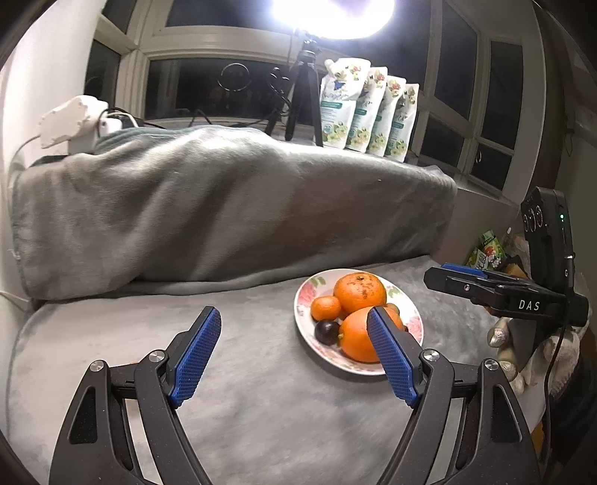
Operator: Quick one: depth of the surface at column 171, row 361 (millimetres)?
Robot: 70 mm
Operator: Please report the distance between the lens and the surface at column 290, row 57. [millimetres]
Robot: 760 mm
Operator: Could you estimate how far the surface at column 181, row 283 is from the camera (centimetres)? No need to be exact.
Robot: 31 cm
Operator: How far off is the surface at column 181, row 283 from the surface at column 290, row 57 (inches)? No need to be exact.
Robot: 40 in
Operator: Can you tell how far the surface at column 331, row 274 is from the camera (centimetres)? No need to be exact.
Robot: 34 cm
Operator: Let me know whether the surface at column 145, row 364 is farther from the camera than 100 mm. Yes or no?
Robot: no
